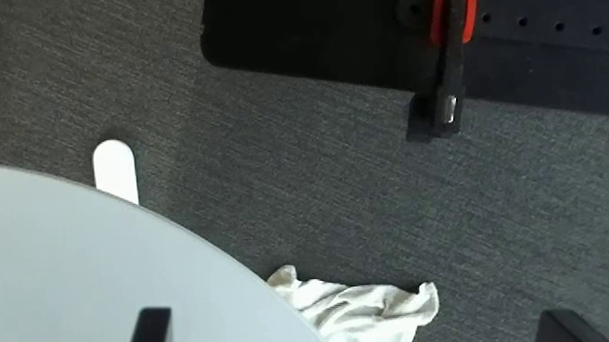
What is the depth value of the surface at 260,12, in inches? The surface at 260,12 sits about 22 inches away.
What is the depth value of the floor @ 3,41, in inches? The floor @ 3,41 sits about 51 inches away.
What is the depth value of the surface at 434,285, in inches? The surface at 434,285 sits about 54 inches away.
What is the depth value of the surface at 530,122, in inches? The surface at 530,122 sits about 53 inches away.
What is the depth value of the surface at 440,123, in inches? The surface at 440,123 sits about 21 inches away.
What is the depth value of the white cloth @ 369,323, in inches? The white cloth @ 369,323 sits about 54 inches away.
